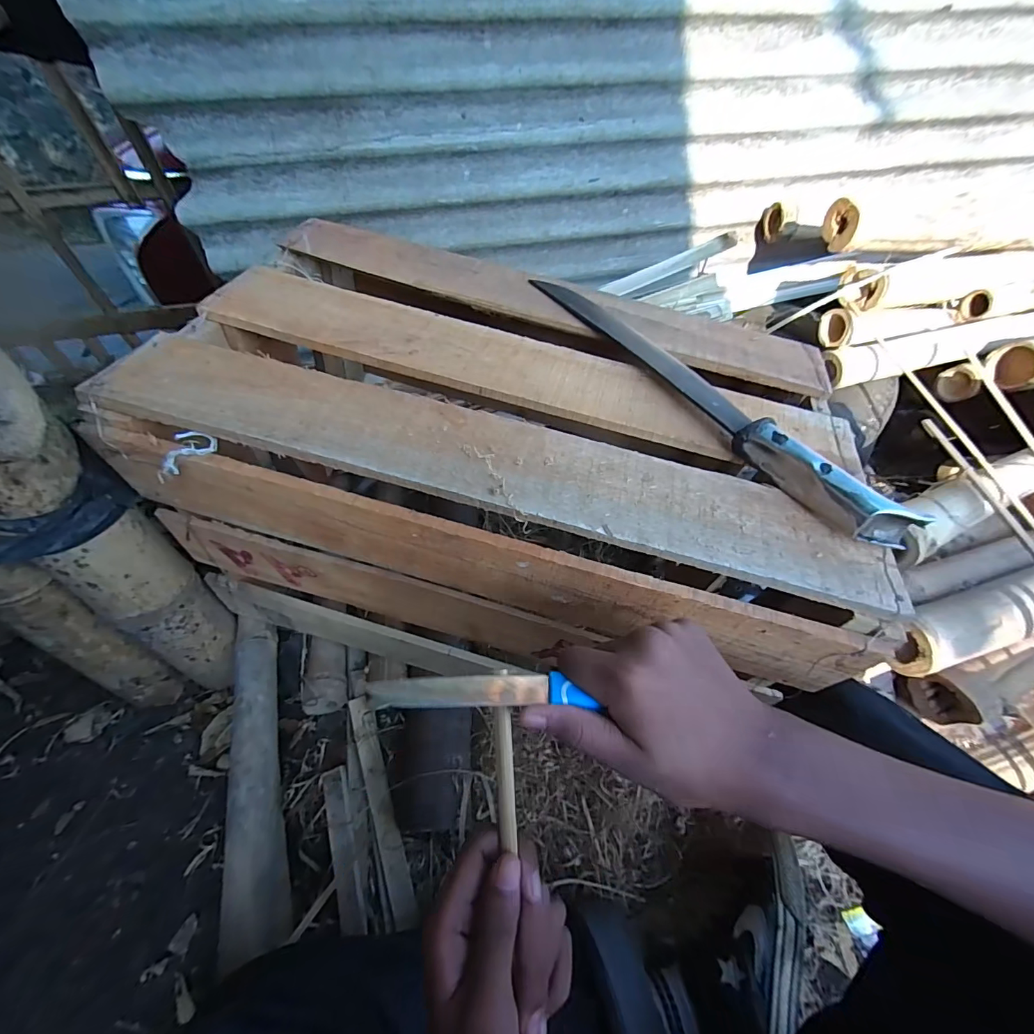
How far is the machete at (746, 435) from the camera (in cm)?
38.7
